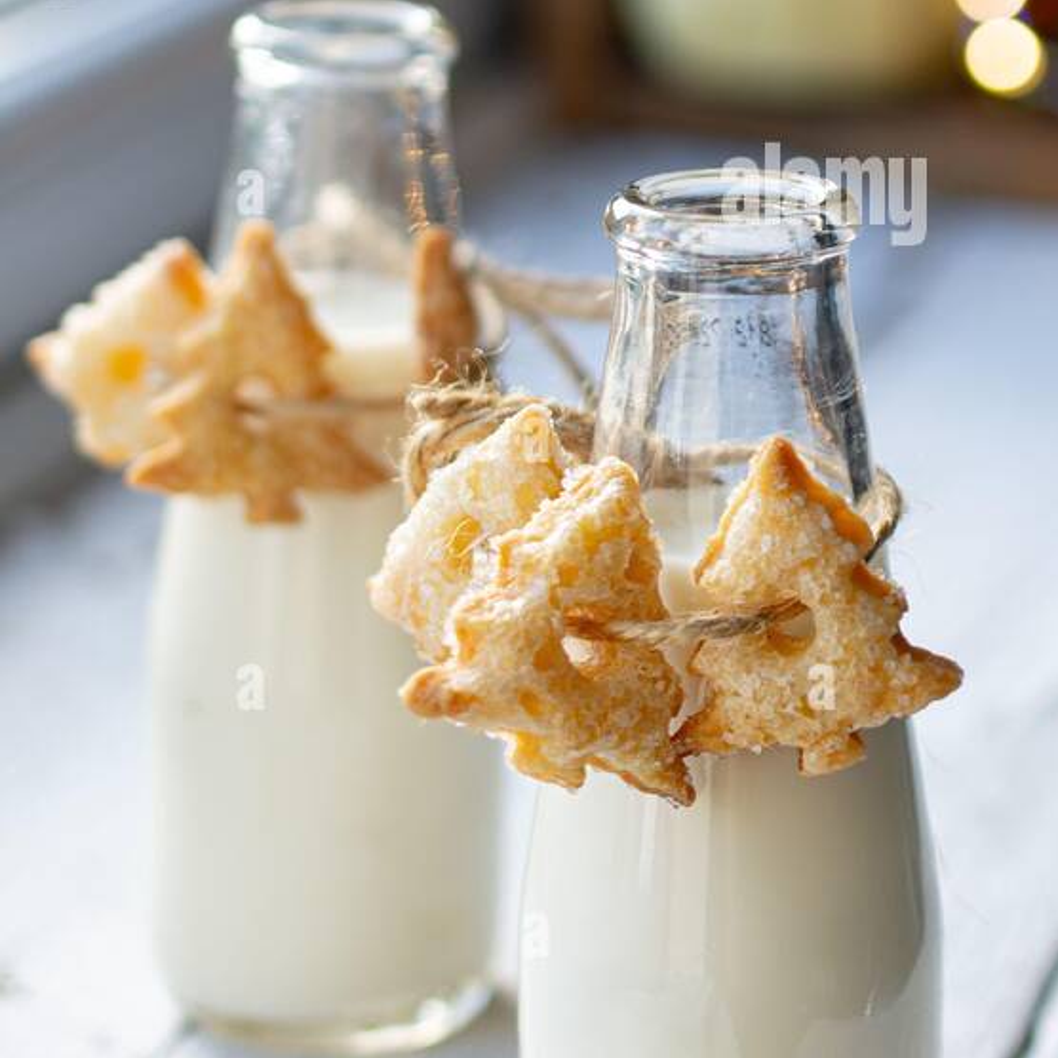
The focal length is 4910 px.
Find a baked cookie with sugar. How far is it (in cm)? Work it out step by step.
Pixel: (807, 651)
Edges: (767, 440), (832, 769)
Apparent span = sqrt((832 - 767)**2 + (769 - 440)**2) = 335 px
Actual span ~ 4.5 cm
Depth = focal length * actual span / apparent span = 4910 * 4.5 / 335 = 66.0 cm
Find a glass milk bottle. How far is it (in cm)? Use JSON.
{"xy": [733, 893], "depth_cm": 67.6}
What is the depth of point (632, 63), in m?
1.391
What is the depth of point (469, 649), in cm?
65.9
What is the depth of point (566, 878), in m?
0.684
